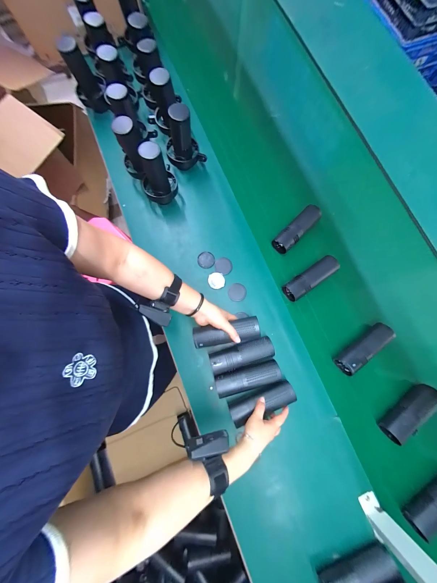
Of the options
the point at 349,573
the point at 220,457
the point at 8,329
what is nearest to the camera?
the point at 8,329

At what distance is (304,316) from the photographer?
621 mm

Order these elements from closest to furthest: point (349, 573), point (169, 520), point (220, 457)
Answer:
point (169, 520) < point (220, 457) < point (349, 573)

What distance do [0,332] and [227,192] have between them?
623mm

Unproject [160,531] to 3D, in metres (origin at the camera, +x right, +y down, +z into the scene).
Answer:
(-0.082, 0.335, 0.296)

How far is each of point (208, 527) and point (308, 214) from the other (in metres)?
1.230

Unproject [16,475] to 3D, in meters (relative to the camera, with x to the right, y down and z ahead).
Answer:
(-0.162, 0.147, 0.169)

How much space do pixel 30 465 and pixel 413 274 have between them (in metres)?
1.343

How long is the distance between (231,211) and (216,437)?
0.584 metres

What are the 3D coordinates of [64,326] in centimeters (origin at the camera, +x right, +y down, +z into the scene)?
(-16.0, 3.6, 21.8)

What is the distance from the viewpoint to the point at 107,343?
0.264 m

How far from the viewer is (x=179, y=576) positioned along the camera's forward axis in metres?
0.815

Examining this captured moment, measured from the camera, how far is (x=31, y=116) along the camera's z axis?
0.707 metres

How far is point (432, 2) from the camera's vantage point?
105.7 centimetres

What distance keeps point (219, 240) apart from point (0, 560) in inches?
24.33

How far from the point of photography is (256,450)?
0.409 meters

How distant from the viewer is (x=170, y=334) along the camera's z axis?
594mm

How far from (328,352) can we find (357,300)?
0.575ft

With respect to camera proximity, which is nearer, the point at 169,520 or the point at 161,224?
the point at 169,520

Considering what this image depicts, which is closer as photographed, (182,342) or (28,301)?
(28,301)

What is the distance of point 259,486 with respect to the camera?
0.532m

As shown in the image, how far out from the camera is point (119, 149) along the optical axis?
80.7 centimetres

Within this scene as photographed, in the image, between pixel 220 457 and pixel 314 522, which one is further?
pixel 314 522
